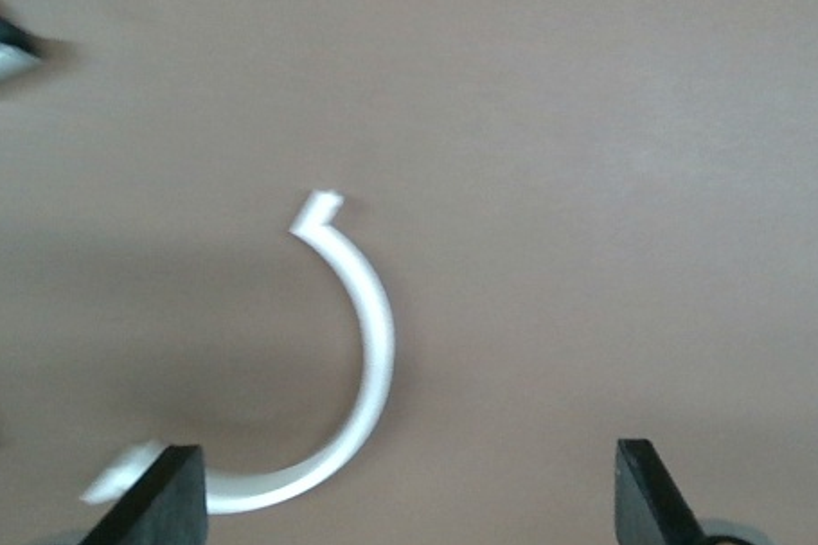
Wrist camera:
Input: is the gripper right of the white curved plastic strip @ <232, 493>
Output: yep
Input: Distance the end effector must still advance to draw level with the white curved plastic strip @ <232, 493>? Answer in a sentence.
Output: Depth-wise, along the approach, the white curved plastic strip @ <232, 493> lies in front of the fingers by 0.194 m.
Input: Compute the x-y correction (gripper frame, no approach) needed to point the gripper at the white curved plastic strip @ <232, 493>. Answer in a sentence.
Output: The sideways and vertical offset from the gripper's axis to the white curved plastic strip @ <232, 493> is 0.109 m left and 0.114 m down.
